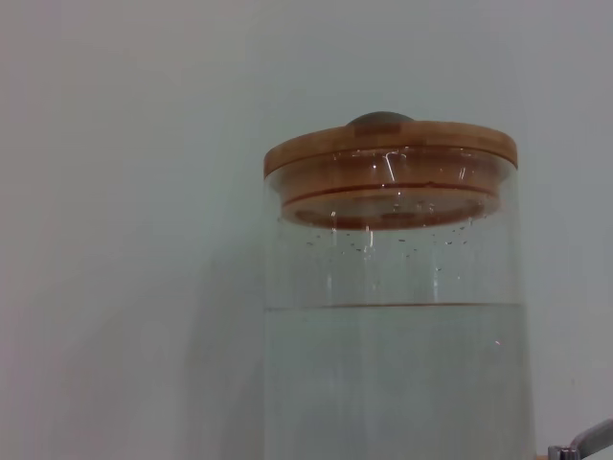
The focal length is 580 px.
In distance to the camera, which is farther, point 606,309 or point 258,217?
point 606,309

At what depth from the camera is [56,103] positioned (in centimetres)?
43.2

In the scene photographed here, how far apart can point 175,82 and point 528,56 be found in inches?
12.50

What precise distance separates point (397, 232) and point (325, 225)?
4.1 centimetres

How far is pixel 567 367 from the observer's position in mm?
540

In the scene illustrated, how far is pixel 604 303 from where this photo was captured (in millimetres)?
567

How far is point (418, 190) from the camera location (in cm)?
29.4

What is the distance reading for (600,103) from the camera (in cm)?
55.3

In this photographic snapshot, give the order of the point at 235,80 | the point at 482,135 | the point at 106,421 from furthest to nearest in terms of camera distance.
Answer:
the point at 235,80 → the point at 106,421 → the point at 482,135

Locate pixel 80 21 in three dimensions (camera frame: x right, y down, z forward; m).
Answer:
(-0.165, -0.159, 0.444)

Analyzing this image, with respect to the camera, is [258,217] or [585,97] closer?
[258,217]

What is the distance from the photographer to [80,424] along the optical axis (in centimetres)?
40.6

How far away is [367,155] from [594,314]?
0.381 m

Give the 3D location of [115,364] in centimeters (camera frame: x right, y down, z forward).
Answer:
(-13.1, 9.4, 41.6)

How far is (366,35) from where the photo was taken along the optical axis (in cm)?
49.7

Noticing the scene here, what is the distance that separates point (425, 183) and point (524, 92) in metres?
0.295

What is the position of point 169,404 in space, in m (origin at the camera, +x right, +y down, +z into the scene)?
(-0.094, 0.124, 0.421)

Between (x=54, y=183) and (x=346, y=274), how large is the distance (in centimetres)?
23.6

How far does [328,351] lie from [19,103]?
292 millimetres

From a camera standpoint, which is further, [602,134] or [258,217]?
[602,134]

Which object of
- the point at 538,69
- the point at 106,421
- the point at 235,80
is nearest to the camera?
the point at 106,421

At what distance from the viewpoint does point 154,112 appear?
0.447m

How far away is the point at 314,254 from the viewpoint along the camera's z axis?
330 millimetres
